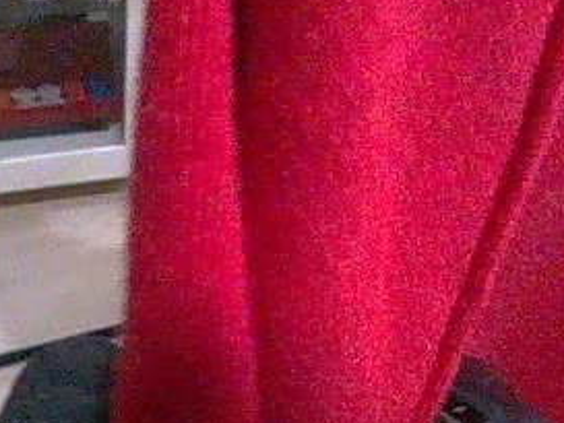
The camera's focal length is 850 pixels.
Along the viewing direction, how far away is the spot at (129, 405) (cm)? ~6.0 cm.
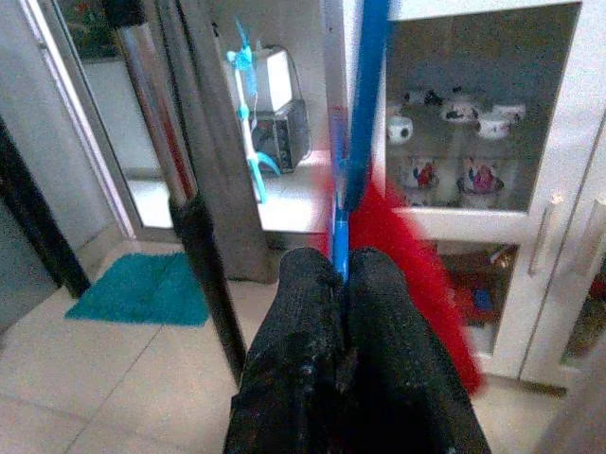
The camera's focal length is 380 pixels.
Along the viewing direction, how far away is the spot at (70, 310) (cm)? ~120.9 cm.
